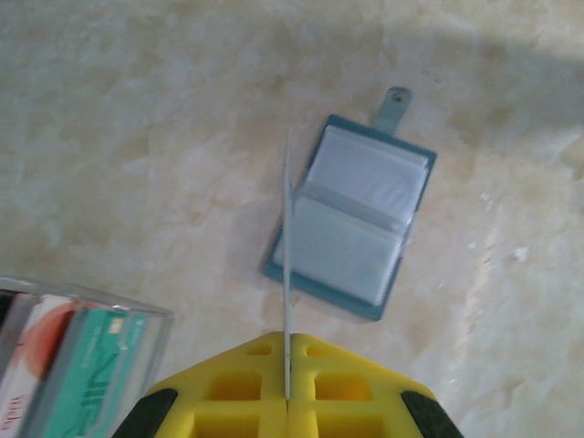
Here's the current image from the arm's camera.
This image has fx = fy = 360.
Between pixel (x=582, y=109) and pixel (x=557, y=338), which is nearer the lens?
Pixel (x=557, y=338) is closer to the camera.
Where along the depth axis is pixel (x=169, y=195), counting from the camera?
Pixel (x=169, y=195) sits about 31.6 cm away.
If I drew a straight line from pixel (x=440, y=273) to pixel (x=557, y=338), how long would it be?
~10.5 cm
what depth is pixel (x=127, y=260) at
It's roughly 30.2 cm from the lens.
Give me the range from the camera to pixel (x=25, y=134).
Looks like 33.0 cm.
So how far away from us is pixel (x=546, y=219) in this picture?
Depth: 31.2 cm.
